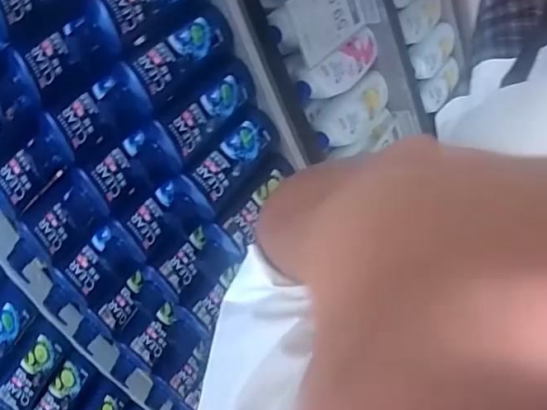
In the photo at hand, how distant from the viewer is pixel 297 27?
875mm

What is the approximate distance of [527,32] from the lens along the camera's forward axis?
0.527 meters

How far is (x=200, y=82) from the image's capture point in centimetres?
70.0

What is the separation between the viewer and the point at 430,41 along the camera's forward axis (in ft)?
3.938

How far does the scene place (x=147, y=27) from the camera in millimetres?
648
